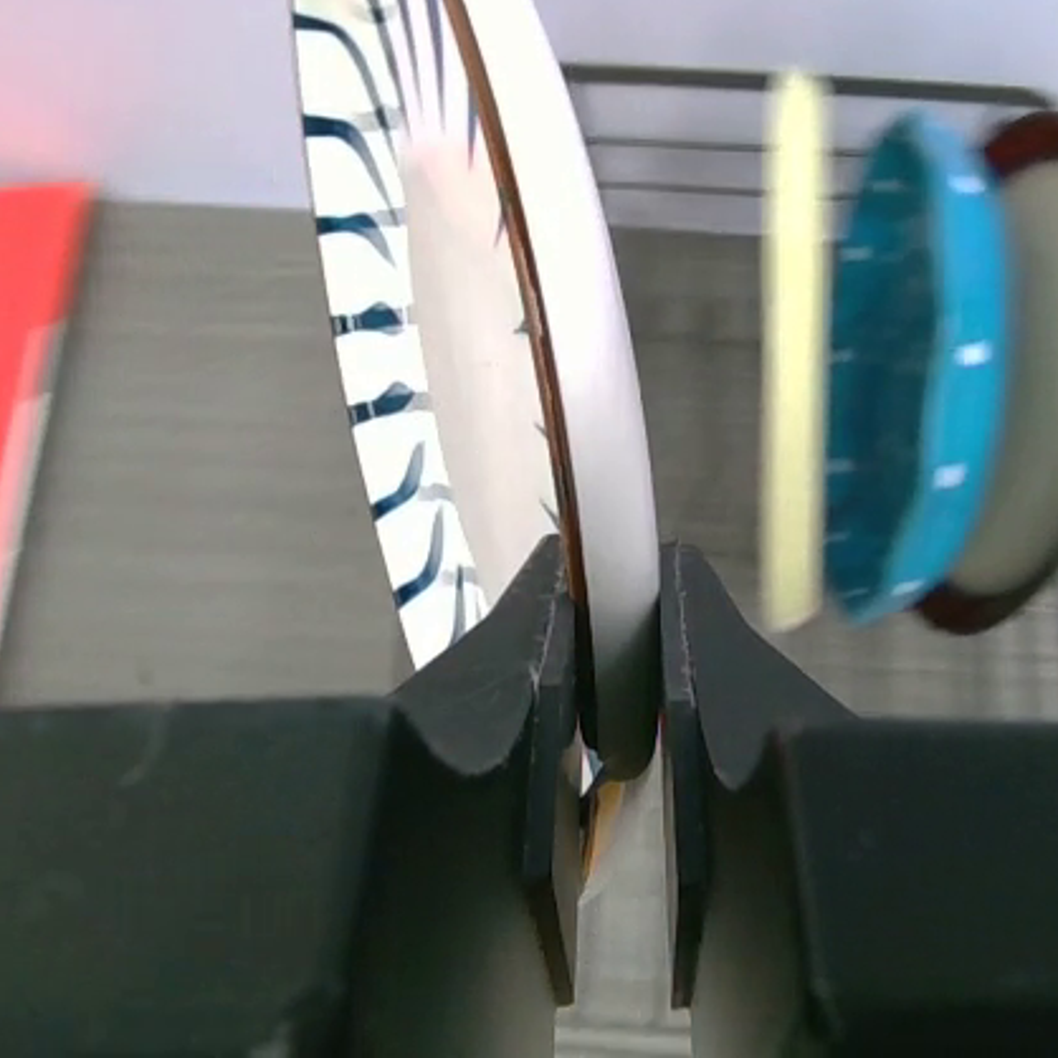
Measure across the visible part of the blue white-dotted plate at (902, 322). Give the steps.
Physical size: about 16.8 cm
Edge pixels: (911, 600), (926, 117)
Apparent size = sqrt((926 - 911)^2 + (600 - 117)^2) = 483 px
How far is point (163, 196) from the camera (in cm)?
54.6
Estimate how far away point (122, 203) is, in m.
0.55
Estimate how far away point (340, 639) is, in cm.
45.4
